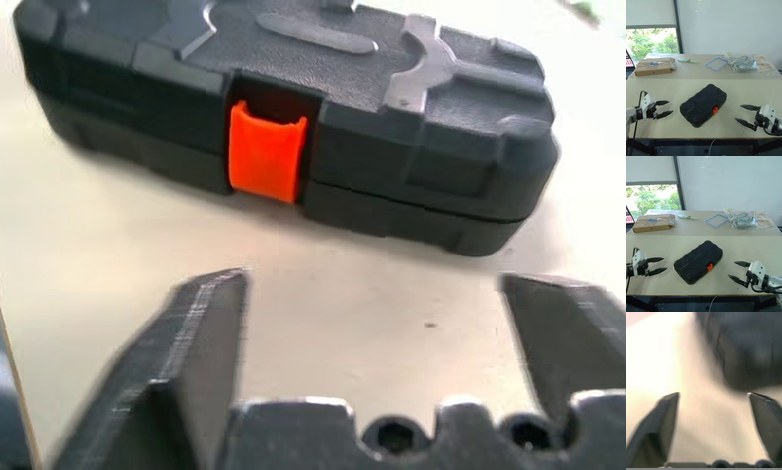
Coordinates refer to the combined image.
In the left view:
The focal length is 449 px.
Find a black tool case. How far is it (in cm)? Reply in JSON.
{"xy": [329, 125], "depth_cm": 16.8}
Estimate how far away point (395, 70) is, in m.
0.193
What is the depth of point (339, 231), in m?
0.196
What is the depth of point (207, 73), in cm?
17.0
